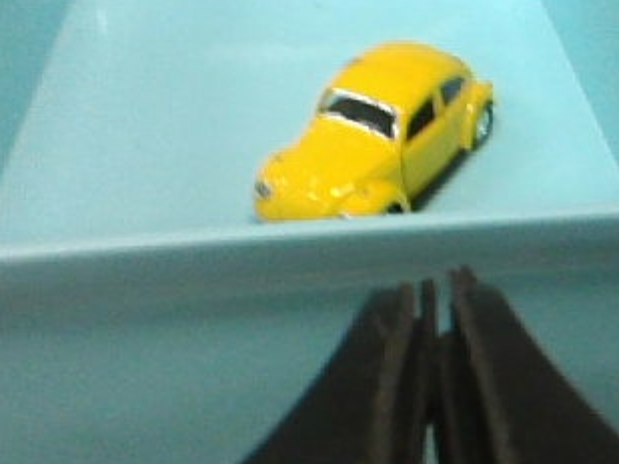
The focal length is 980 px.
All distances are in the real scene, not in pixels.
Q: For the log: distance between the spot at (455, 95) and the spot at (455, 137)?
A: 15 mm
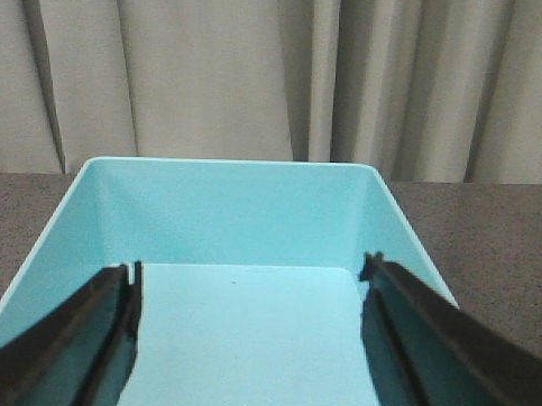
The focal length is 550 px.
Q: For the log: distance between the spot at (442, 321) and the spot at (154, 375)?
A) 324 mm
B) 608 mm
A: A
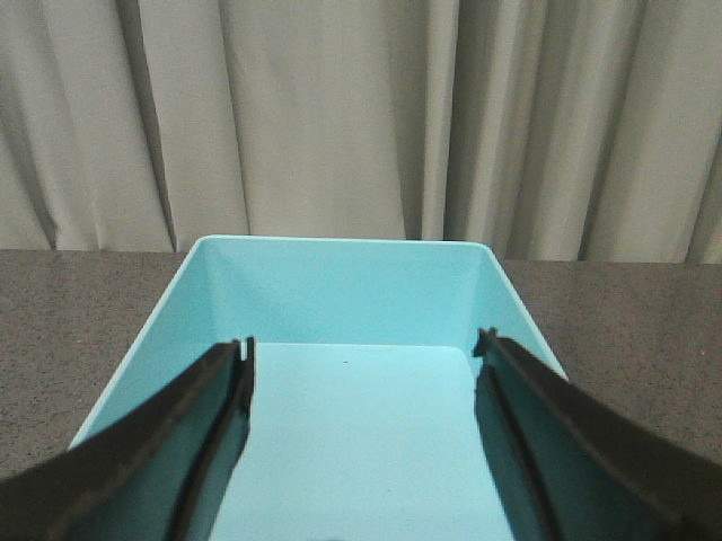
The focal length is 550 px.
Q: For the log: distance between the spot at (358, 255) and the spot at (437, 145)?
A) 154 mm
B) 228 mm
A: B
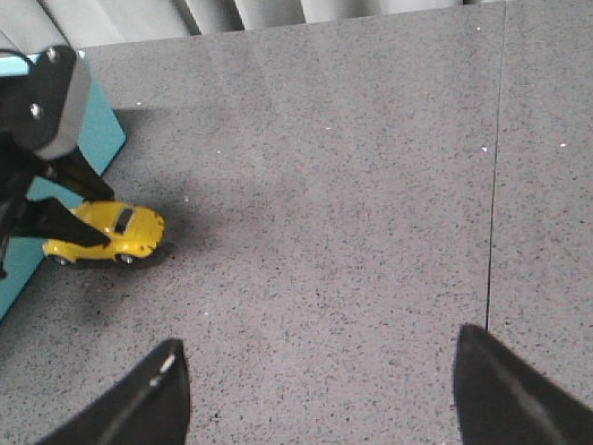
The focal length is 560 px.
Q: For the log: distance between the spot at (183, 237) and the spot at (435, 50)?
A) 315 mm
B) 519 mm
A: A
